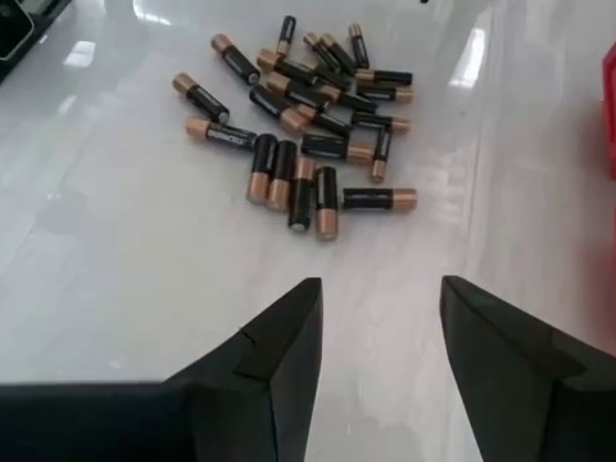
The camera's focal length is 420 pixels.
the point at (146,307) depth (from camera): 250 mm
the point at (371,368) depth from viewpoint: 232 mm
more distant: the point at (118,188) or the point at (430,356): The point at (118,188)
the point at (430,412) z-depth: 222 mm
